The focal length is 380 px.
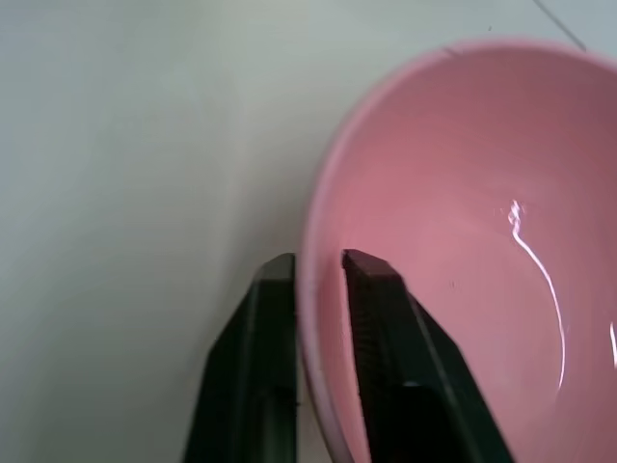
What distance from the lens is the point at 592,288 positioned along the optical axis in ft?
0.437

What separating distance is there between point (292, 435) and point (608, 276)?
129 millimetres

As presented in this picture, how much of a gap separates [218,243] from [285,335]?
0.083 meters

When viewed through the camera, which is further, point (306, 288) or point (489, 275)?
point (489, 275)

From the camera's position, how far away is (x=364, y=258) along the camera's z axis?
0.085 metres

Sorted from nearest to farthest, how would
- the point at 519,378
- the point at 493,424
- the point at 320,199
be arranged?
the point at 493,424
the point at 320,199
the point at 519,378

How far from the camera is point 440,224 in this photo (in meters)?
0.130

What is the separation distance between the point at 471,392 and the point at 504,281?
0.284ft

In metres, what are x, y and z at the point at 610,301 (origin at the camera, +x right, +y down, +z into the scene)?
(0.106, 0.024, 0.130)

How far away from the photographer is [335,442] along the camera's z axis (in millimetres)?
67

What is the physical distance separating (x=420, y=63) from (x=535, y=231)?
0.280 feet

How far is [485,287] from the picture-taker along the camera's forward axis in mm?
134

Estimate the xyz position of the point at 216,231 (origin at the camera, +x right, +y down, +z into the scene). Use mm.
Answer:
(-32, 0, 142)

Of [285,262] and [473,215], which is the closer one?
[285,262]

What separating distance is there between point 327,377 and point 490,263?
89mm

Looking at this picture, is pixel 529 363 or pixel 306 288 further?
pixel 529 363

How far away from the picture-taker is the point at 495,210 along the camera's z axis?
13.3 centimetres

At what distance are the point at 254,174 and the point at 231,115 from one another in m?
0.028

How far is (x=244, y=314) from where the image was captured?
0.067 meters

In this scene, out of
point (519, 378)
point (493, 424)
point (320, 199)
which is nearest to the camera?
point (493, 424)

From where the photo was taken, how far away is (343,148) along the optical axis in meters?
0.077

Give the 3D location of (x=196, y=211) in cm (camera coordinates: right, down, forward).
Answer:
(-4.0, -0.7, 14.3)

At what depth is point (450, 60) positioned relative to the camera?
0.087 m
